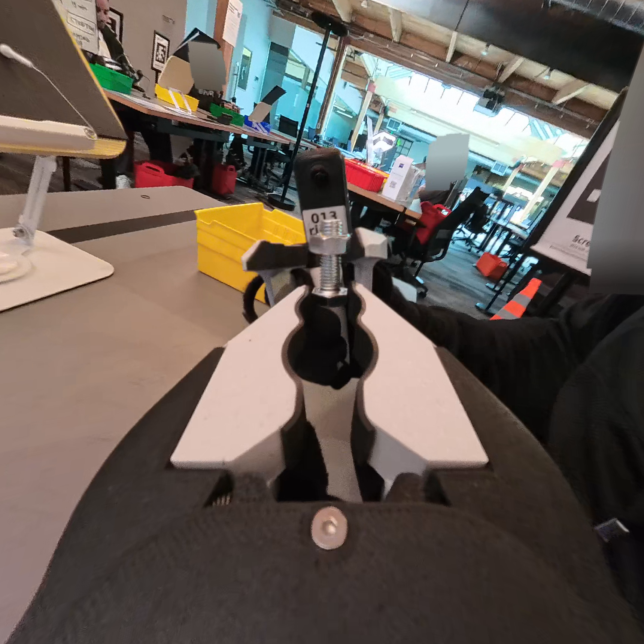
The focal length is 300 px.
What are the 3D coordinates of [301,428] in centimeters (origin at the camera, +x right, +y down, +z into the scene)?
(-0.5, 2.6, 7.3)

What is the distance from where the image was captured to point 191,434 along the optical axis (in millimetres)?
69

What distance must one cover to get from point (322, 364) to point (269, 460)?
0.513 ft

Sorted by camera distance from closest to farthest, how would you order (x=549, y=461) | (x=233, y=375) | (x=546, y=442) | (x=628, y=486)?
(x=549, y=461) < (x=233, y=375) < (x=628, y=486) < (x=546, y=442)

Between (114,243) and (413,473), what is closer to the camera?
(413,473)

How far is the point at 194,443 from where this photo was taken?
0.222 feet

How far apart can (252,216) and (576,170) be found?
653 millimetres

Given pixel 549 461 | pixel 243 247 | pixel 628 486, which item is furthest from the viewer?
pixel 243 247

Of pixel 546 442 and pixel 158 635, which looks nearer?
pixel 158 635

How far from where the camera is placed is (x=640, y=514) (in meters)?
0.184

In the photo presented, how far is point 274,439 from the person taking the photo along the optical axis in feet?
0.223

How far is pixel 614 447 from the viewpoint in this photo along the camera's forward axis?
220mm

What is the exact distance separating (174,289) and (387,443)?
47.2cm

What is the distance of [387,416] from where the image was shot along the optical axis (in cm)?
7.2

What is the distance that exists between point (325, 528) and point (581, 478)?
276 millimetres

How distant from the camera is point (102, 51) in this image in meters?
2.266

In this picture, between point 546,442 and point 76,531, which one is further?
point 546,442

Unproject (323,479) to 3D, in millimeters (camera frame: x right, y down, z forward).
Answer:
(1, 152, 292)

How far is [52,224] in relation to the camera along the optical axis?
50.6 cm

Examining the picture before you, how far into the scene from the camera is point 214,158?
10.789ft

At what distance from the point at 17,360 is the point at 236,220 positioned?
39.0cm

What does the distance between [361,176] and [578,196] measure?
140.8cm

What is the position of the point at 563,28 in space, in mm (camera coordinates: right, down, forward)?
(2404, -2924, 2896)
